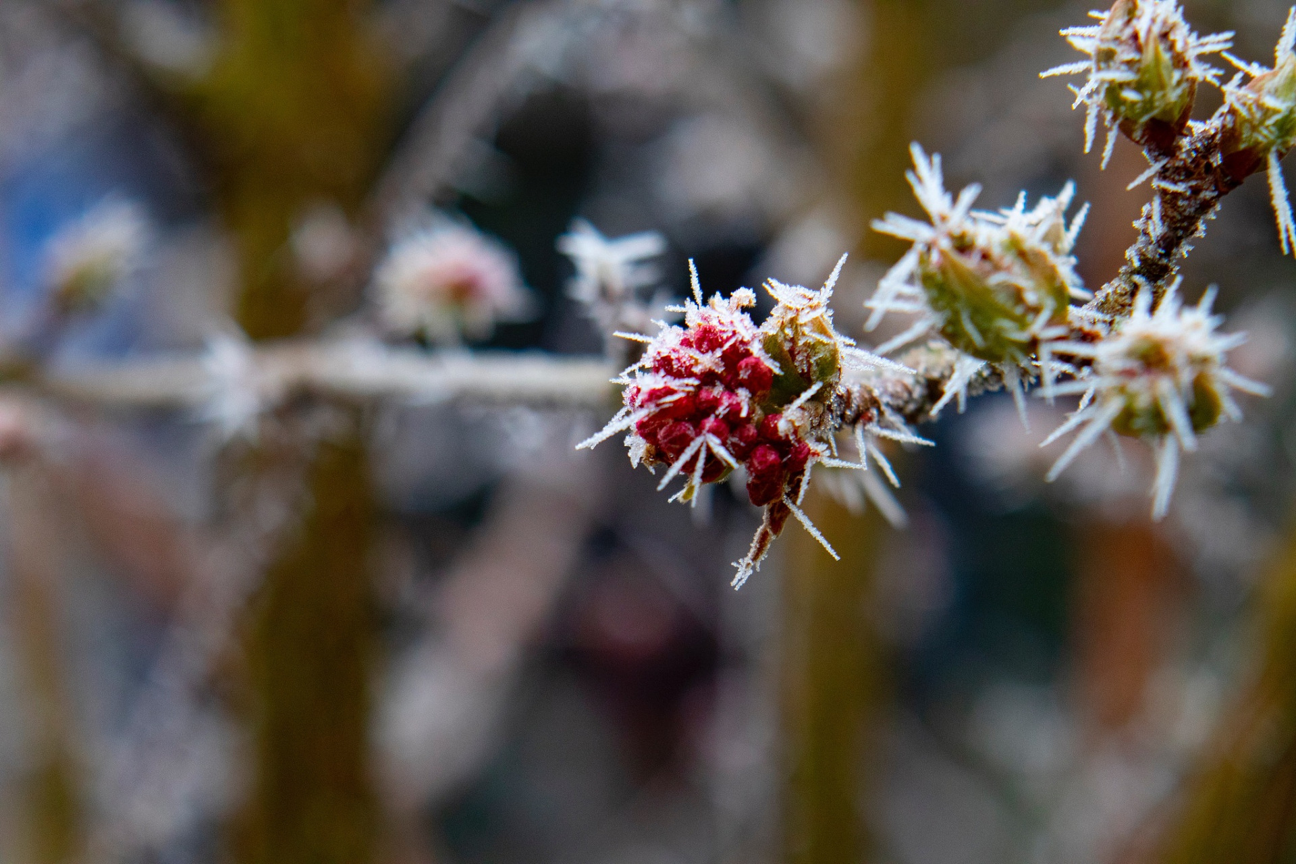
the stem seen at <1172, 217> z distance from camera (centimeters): 6.6
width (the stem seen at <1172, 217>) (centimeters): 0.3
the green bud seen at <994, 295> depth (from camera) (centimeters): 6.2
